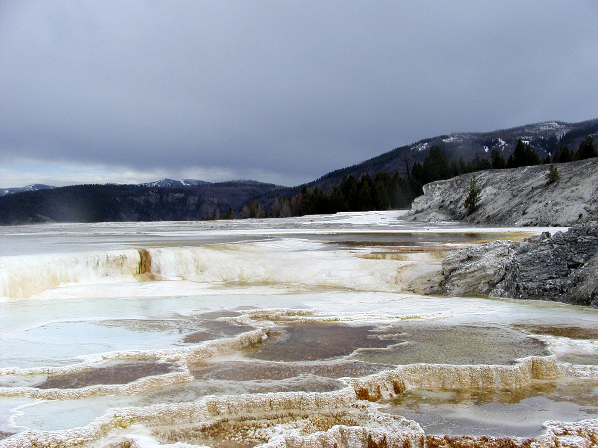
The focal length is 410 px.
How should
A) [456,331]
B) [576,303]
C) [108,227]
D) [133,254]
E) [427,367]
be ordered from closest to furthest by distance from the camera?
1. [427,367]
2. [456,331]
3. [576,303]
4. [133,254]
5. [108,227]

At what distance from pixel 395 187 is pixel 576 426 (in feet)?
208

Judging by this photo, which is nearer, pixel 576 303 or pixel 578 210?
pixel 576 303

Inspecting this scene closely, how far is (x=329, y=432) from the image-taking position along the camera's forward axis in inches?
137

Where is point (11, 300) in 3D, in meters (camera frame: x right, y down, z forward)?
(-6.38, 1.70, 9.20)

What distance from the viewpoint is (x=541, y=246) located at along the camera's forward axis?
9.95m

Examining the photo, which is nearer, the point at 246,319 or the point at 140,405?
the point at 140,405

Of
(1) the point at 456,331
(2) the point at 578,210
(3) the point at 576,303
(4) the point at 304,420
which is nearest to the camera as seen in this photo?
(4) the point at 304,420

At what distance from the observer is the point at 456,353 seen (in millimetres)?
5297

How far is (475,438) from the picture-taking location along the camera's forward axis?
3.42m

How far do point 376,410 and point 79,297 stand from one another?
7.57 metres

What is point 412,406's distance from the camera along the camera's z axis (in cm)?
405

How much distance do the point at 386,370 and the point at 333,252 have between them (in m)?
9.50

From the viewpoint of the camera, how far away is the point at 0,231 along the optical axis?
102 feet

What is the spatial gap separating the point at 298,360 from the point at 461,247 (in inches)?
436

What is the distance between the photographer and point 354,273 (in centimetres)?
1162

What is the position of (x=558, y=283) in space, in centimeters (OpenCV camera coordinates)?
(558, 127, 890)

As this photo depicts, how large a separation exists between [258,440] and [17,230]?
114 feet

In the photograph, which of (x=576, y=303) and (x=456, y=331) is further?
(x=576, y=303)

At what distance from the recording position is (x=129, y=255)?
11977 millimetres

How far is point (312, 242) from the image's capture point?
17906mm

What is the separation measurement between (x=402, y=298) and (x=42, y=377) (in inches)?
270

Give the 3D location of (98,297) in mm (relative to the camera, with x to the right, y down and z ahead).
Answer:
(-4440, 1623, 9148)
